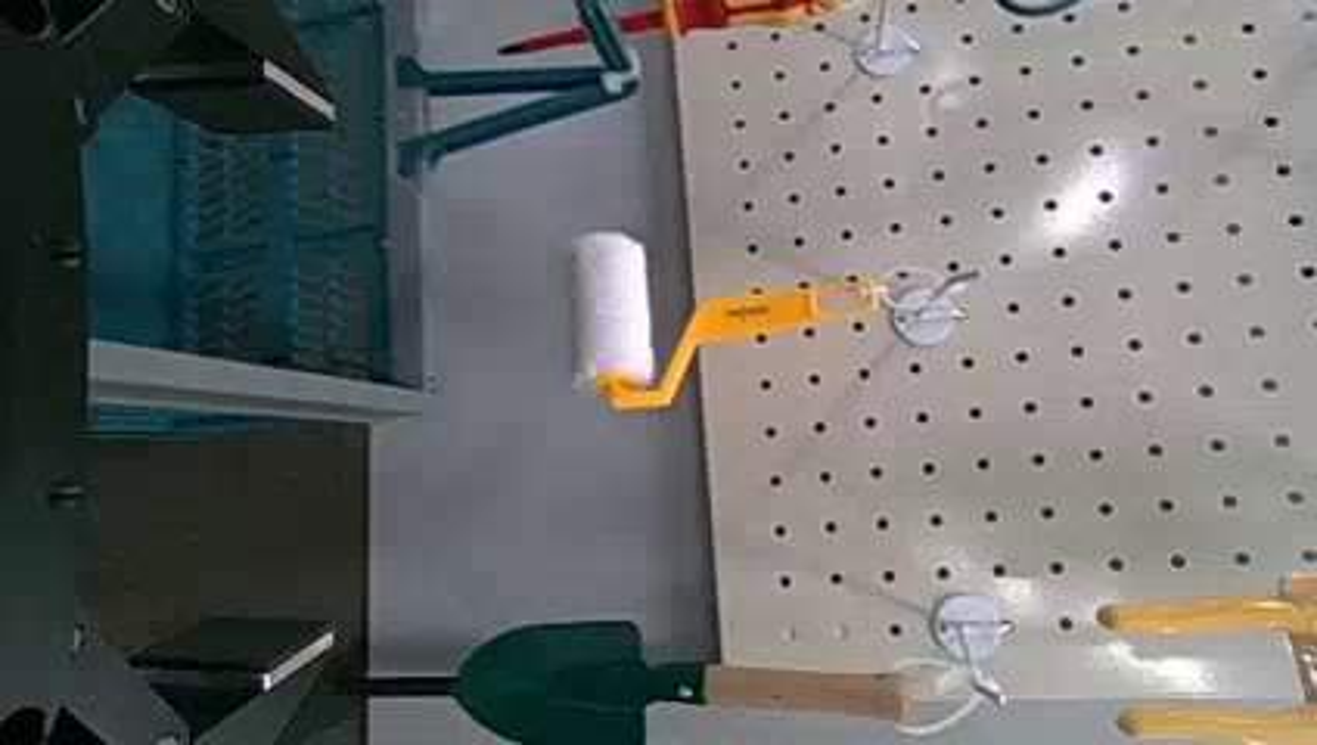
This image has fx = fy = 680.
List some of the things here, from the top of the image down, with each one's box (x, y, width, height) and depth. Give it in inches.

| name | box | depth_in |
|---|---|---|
| white pegboard | [677, 0, 640, 698] | 14.3 |
| teal metal bracket | [394, 0, 249, 177] | 12.0 |
| teal plastic crate | [84, 0, 307, 438] | 13.9 |
| white pegboard hook | [851, 0, 72, 78] | 16.6 |
| yellow paint roller | [575, 233, 310, 177] | 13.2 |
| white pegboard hook | [882, 267, 103, 81] | 15.4 |
| white pegboard hook | [932, 596, 84, 109] | 14.2 |

